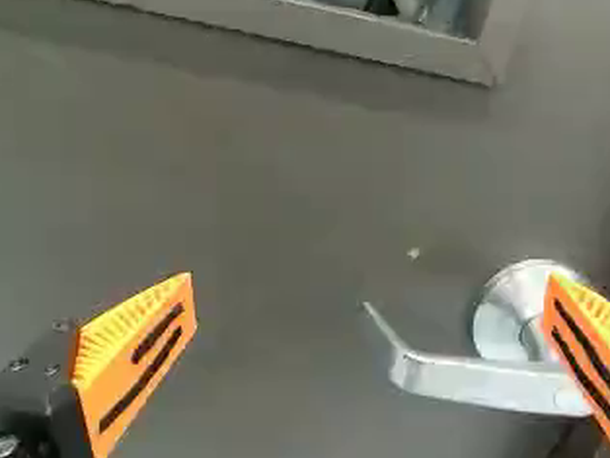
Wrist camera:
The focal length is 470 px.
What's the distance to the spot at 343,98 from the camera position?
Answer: Roughly 10.0 inches
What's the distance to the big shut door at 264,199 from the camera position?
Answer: Roughly 11.0 inches
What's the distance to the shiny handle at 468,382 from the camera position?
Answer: Roughly 9.7 inches
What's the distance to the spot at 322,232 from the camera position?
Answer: Roughly 11.3 inches
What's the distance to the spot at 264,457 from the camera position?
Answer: Roughly 14.0 inches
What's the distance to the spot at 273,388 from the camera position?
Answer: Roughly 13.0 inches
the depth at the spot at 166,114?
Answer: Roughly 10.4 inches
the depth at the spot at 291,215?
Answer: Roughly 11.1 inches
